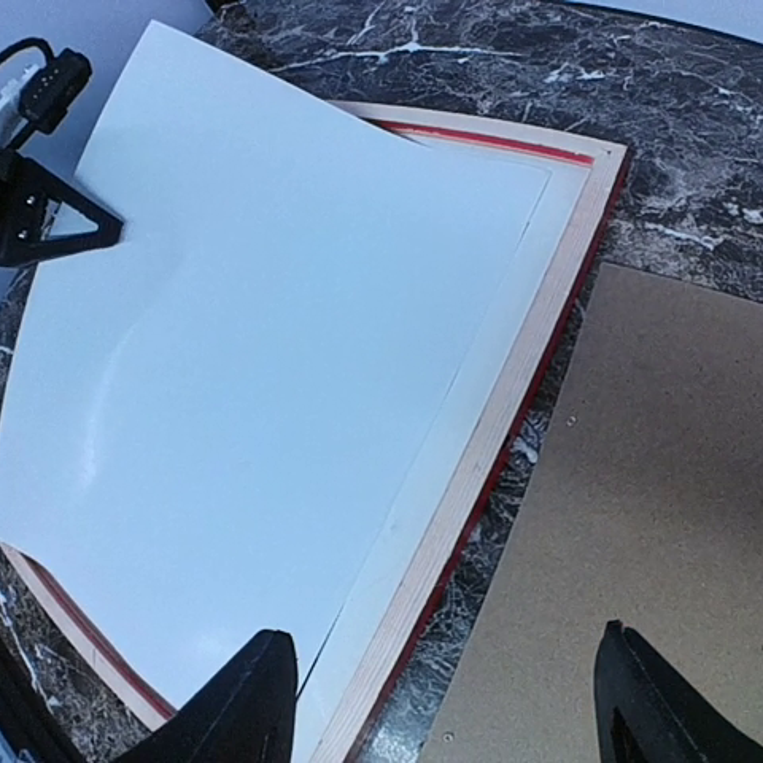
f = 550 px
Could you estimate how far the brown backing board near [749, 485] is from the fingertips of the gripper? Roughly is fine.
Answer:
197 millimeters
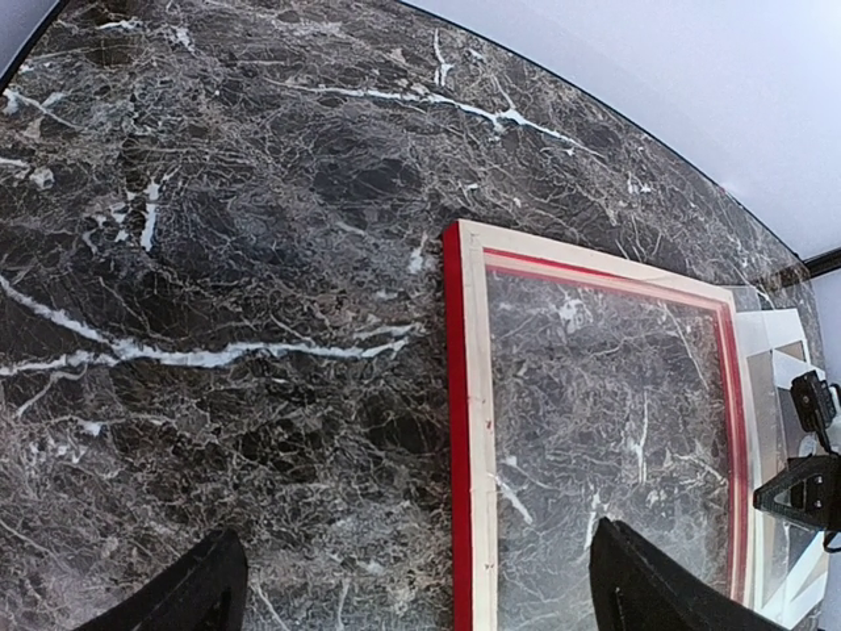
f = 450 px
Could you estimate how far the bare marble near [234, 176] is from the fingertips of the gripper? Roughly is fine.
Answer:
209 millimeters
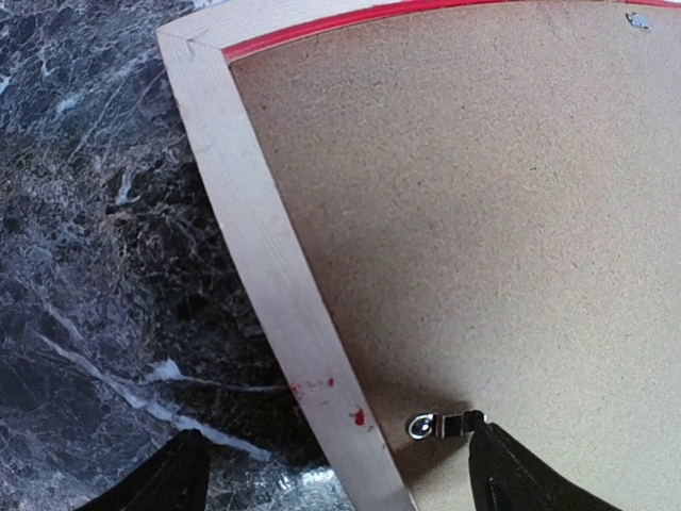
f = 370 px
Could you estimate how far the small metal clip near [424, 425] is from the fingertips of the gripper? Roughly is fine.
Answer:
27 millimeters
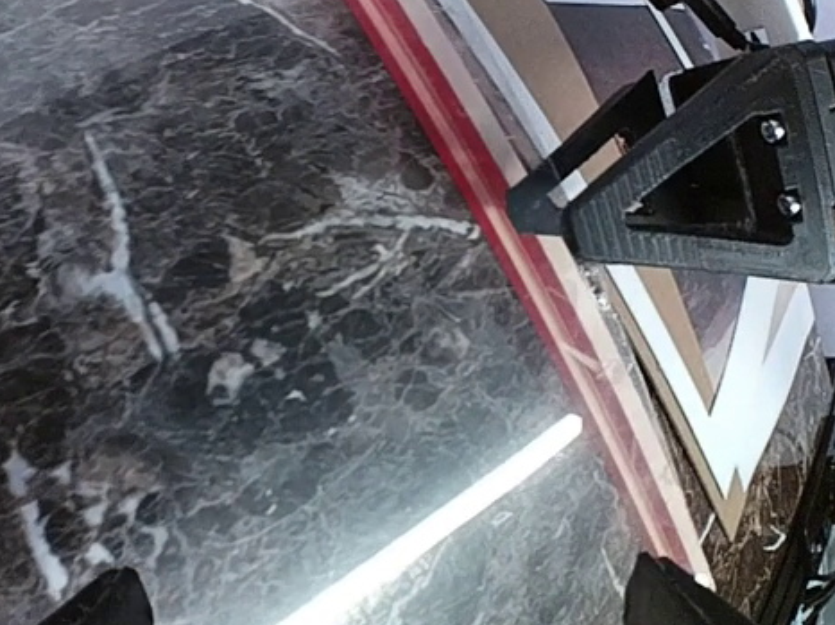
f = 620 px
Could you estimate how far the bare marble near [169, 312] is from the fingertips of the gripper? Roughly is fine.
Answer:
107 millimeters
